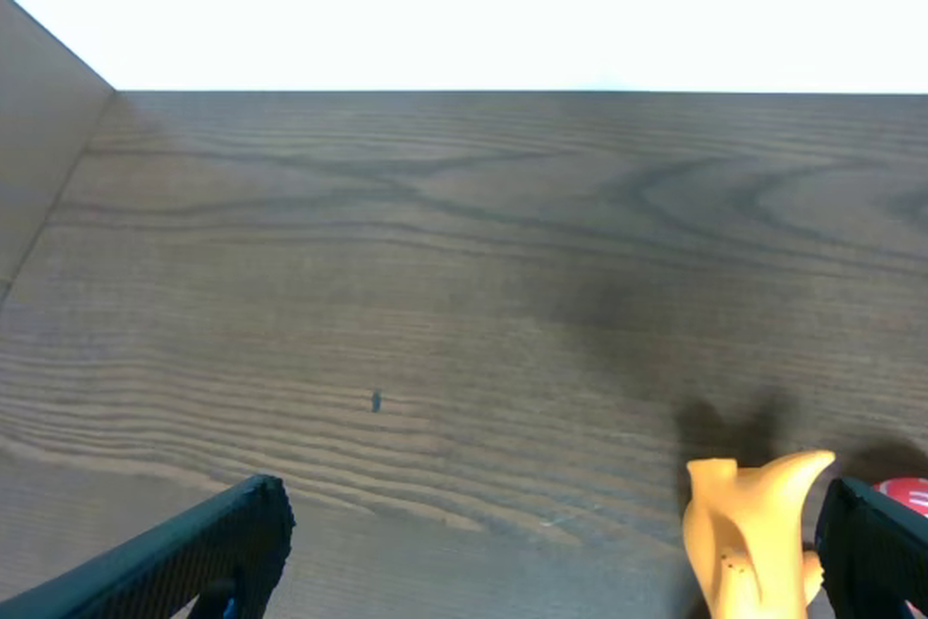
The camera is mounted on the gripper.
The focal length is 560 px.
**Question:** Suppose I flip the picture like a mirror. Where does the yellow toy land relative to the red lettered ball: left or right?
**Answer:** Right

**Question:** If air were blown at the yellow toy from the outside inward toward the photo's middle, which way would the yellow toy be pushed, left or right?
**Answer:** Left

